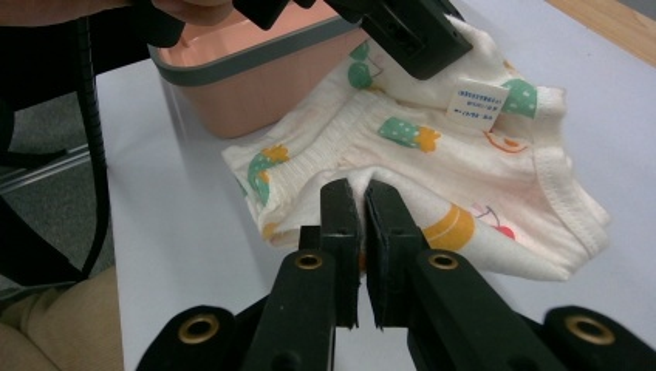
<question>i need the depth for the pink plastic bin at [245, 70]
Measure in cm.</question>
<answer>About 24.8 centimeters from the camera.</answer>
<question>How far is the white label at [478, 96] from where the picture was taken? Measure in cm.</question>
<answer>Depth: 12.5 centimeters.</answer>
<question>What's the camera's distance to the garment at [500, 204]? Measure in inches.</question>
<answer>The depth is 4.7 inches.</answer>
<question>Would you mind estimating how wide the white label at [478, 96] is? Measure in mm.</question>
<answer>17 millimeters or so.</answer>
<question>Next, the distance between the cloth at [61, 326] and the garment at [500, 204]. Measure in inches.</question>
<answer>About 15.4 inches.</answer>
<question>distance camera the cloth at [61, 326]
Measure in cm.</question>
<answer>Its depth is about 31.5 centimeters.</answer>
